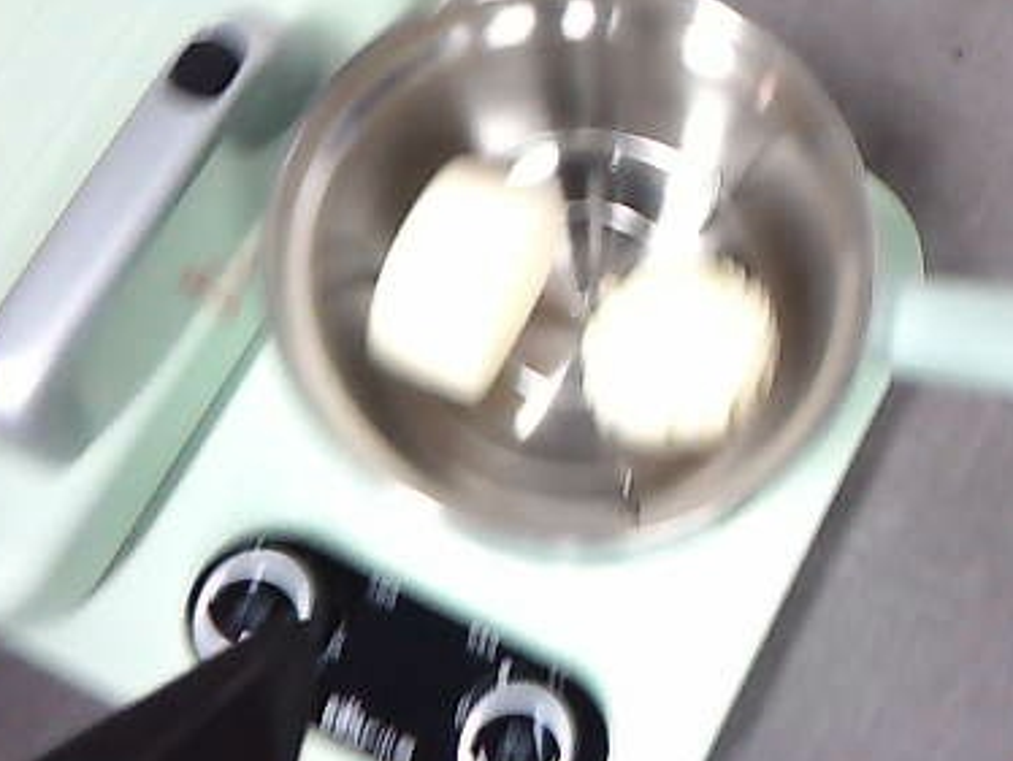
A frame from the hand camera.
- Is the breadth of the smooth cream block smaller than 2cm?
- nope
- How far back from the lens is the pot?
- 33.9cm
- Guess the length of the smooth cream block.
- 6.0cm
